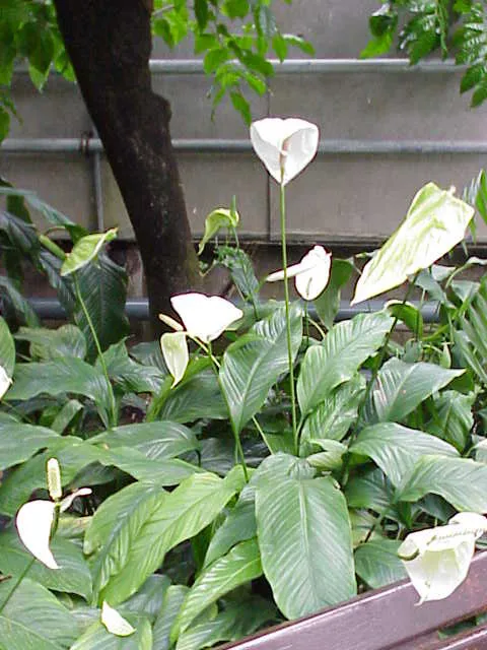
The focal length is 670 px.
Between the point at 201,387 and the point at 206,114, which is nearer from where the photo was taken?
the point at 201,387

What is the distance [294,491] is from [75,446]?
24cm

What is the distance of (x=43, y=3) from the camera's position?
1.39 metres

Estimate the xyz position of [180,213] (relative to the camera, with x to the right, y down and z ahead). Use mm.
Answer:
(-121, -212, 1284)

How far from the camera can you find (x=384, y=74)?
2285mm

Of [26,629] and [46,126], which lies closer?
[26,629]

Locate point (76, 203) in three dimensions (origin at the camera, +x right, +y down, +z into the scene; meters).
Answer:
(-0.61, -0.44, 2.46)

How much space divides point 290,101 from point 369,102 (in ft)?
0.90

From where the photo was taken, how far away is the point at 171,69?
90.1 inches

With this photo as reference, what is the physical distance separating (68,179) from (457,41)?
5.16ft

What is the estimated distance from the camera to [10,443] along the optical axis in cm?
70

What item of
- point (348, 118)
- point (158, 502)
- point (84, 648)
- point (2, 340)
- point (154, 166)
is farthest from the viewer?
point (348, 118)

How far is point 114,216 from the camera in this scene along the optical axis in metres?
2.46

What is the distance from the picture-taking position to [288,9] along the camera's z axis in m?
2.26

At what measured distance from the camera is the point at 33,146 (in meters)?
2.38

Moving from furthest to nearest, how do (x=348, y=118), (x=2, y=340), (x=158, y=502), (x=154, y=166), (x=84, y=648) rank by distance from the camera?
1. (x=348, y=118)
2. (x=154, y=166)
3. (x=2, y=340)
4. (x=158, y=502)
5. (x=84, y=648)

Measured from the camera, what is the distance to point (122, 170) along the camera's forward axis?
1.24m

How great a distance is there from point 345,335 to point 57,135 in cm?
189

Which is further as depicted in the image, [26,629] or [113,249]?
[113,249]

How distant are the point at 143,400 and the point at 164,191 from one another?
0.43m

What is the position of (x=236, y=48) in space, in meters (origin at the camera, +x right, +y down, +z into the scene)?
(-0.01, -0.58, 1.40)

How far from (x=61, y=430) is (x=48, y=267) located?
1.61 ft

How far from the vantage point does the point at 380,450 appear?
653 mm
